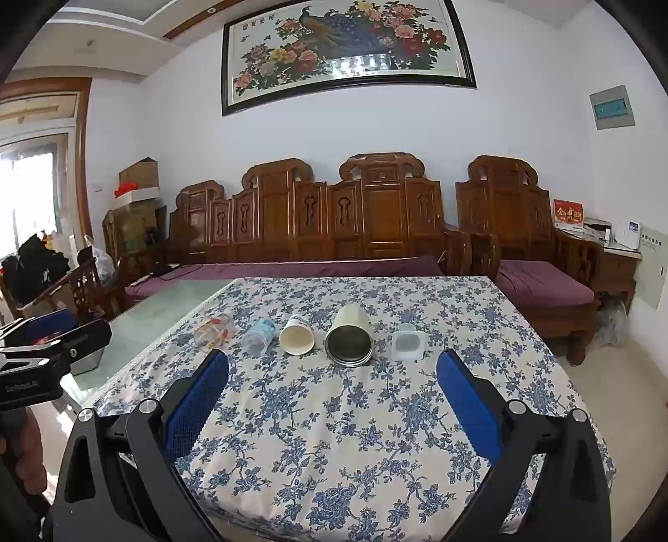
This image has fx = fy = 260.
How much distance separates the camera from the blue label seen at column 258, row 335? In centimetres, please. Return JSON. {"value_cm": 51.4}
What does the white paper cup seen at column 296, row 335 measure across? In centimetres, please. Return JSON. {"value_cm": 7.5}
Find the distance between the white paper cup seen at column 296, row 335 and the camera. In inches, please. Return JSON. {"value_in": 20.3}
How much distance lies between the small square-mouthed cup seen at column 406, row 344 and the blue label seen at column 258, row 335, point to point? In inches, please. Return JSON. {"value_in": 11.8}
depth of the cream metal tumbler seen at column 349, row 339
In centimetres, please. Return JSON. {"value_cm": 48.5}
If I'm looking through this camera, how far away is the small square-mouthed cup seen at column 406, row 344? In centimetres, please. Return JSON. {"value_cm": 46.2}
